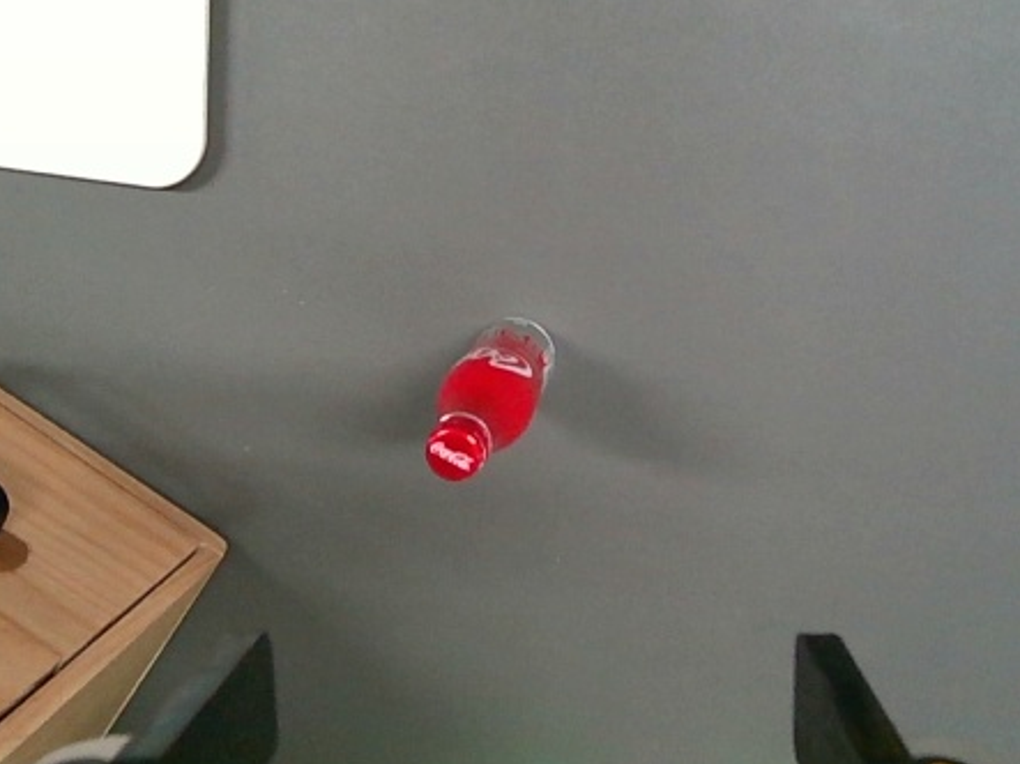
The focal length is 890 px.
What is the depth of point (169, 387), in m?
0.614
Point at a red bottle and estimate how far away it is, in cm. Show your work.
Position in the image: (489, 394)
Edges: (445, 378), (529, 420)
Size in pixels = √((529 − 445)² + (420 − 378)²) = 94 px
True size ≈ 5.1 cm
Depth = focal length × true size / size in pixels = 890 × 5.1 / 94 = 48.3 cm
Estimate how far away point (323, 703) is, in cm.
66.8
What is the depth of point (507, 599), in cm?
63.8
